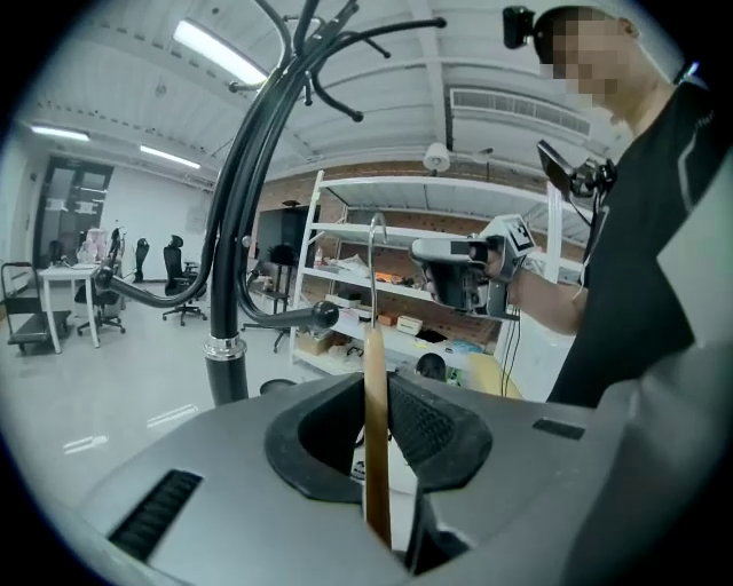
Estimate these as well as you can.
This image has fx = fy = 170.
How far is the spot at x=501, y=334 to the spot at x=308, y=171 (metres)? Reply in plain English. About 3.19m.
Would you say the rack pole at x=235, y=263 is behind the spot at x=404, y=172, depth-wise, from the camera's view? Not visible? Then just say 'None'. no
